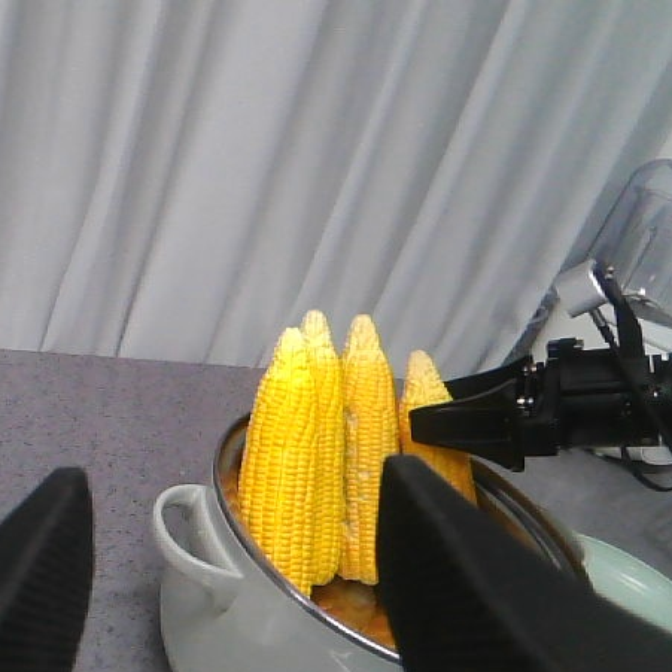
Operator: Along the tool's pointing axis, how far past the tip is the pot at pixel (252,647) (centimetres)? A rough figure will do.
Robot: 19 centimetres
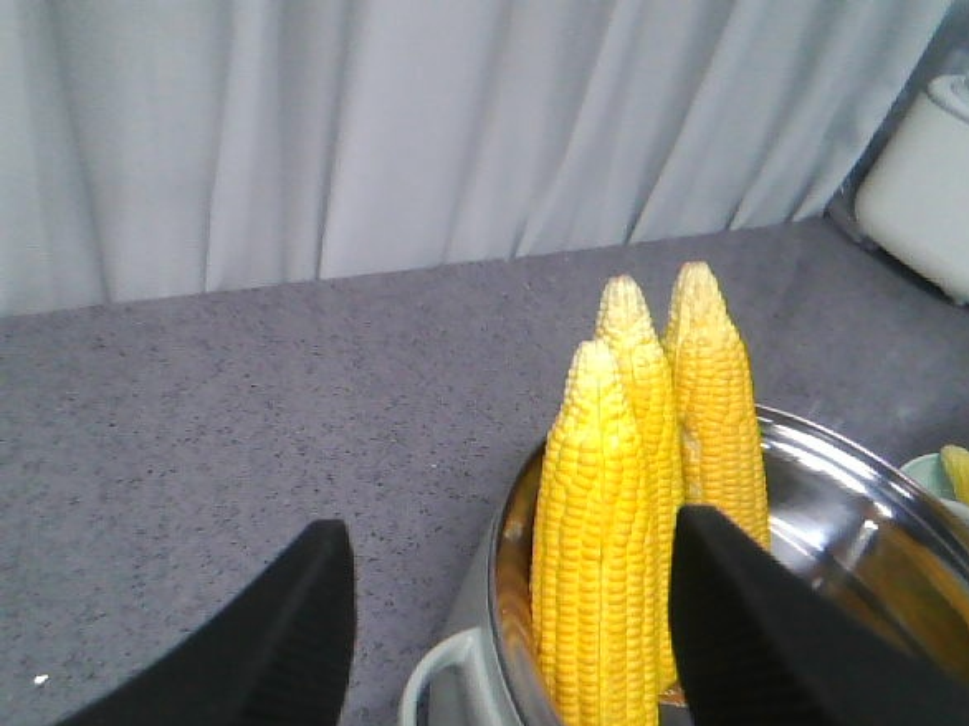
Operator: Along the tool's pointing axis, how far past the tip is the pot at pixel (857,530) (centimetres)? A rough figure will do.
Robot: 24 centimetres
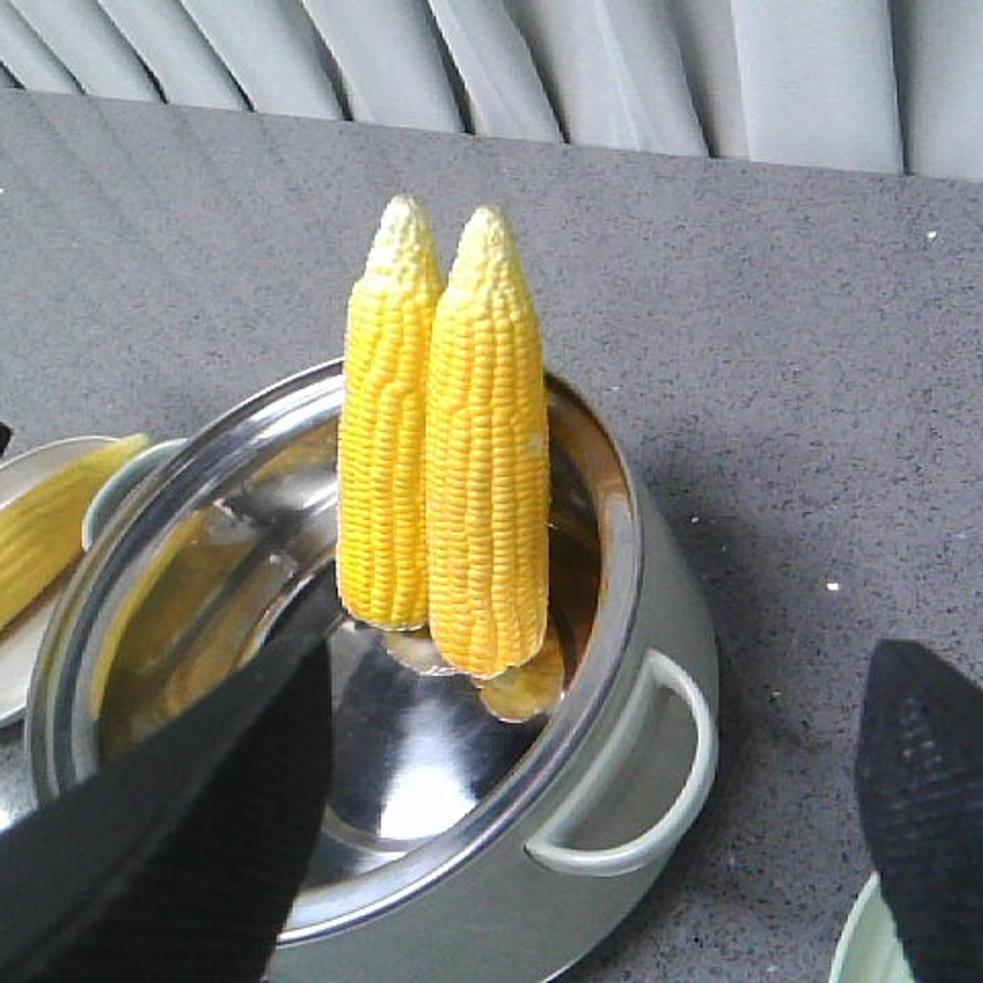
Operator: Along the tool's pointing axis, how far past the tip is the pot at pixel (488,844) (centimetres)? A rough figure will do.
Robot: 13 centimetres
